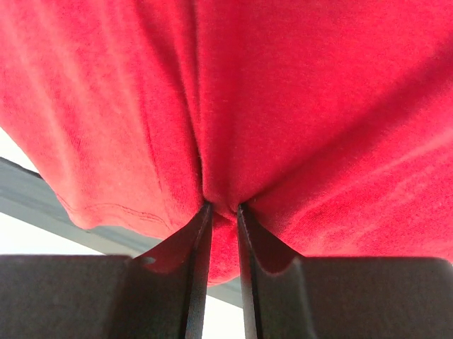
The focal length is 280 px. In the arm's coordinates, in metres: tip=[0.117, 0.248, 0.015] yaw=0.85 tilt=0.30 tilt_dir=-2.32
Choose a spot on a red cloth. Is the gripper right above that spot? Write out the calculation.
Red cloth: pixel (306, 111)
Going straight down, the gripper lands at: (224, 208)
Offset right in the image ≈ 0.029 m
Offset up in the image ≈ 0.063 m
Image right, in the arm's axes = (cos(yaw), sin(yaw)) = (cos(0.85), sin(0.85)) = (0.660, 0.751)
Image up, in the arm's axes = (-sin(yaw), cos(yaw)) = (-0.751, 0.660)
Move = offset right * image right + offset up * image up = 0.029 * (0.660, 0.751) + 0.063 * (-0.751, 0.660) = (-0.028, 0.063) m
New position = tip + move = (0.117, 0.248) + (-0.028, 0.063) = (0.089, 0.311) m
Distance to move = sqrt((-0.028)^2 + 0.063^2) = 0.069 m
Lined up (within 0.02 m)? 0.069 >= 0.02, so no
